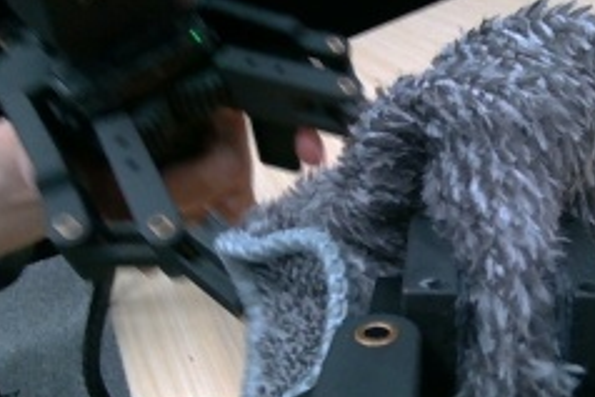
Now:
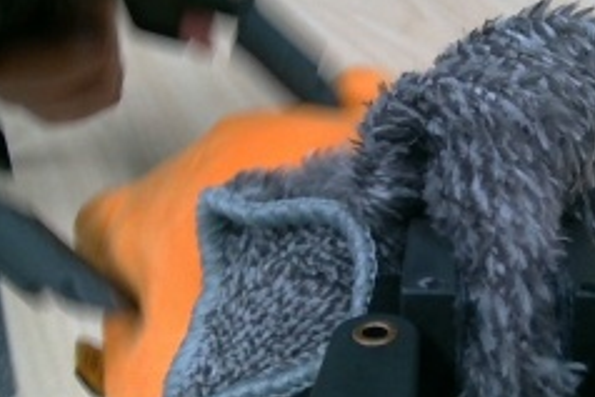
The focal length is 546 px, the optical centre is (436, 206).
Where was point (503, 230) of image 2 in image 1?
moved
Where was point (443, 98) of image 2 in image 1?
moved
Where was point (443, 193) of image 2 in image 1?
moved
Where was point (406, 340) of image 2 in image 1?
on the gripper
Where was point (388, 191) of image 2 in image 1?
moved
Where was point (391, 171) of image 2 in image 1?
moved
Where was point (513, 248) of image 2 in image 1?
moved
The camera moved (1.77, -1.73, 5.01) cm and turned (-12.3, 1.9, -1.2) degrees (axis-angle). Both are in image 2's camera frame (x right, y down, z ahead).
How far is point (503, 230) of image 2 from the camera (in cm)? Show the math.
Match in image 1: it moved, so can't triangulate
Depth by eye ≈ 7.4 cm
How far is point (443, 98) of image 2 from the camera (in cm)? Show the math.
Match in image 1: it moved, so can't triangulate
Depth by eye ≈ 8.4 cm
